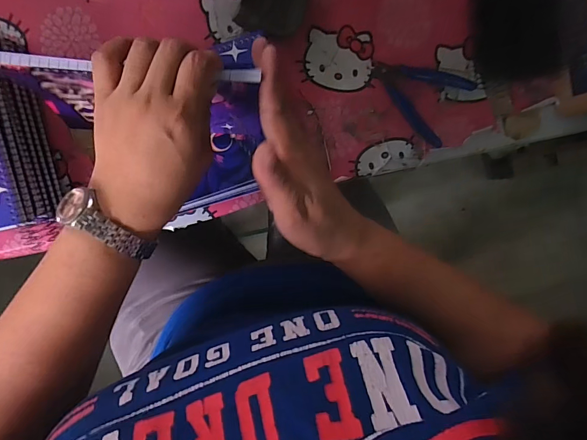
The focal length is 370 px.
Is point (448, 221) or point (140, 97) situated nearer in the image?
point (140, 97)

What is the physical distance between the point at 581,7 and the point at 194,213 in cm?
46.7

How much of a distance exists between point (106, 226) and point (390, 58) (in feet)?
1.176

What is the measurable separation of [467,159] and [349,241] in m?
1.004

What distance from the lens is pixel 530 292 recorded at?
41.27 inches

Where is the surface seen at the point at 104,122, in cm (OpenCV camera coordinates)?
(-12.5, -6.4, 23.5)

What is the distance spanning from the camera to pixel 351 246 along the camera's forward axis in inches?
11.20

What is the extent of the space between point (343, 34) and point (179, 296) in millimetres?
369

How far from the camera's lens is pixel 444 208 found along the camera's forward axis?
121.2cm

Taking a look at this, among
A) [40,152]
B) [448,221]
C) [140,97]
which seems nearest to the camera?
[140,97]

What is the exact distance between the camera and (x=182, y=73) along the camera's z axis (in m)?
0.223

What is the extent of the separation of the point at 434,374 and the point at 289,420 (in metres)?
0.085

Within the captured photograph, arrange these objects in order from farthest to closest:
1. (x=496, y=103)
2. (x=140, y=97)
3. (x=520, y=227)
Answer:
(x=520, y=227), (x=496, y=103), (x=140, y=97)

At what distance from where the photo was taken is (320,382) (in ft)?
0.670

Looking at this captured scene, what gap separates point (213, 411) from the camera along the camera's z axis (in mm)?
208

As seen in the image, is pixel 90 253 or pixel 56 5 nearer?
pixel 90 253

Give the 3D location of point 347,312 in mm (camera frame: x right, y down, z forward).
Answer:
(36, 63, 252)

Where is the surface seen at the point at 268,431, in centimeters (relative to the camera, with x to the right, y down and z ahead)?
(-1.4, 11.3, 19.4)

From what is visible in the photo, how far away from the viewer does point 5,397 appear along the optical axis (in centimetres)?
22.5

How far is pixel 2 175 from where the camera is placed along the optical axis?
318mm

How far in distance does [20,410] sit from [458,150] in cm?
47.8

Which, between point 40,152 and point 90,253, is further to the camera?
point 40,152

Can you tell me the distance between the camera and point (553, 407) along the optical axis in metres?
0.161
